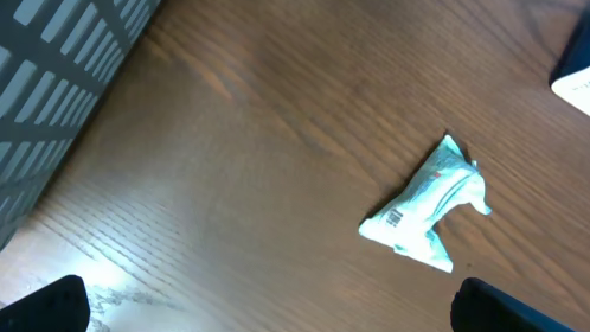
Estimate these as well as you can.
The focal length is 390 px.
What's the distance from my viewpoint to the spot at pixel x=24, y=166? Depth: 21.2 centimetres.
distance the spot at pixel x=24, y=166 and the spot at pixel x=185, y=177 Approximately 13.9 centimetres.
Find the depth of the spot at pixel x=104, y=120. The camera is 32.1 centimetres from the spot at pixel x=104, y=120.
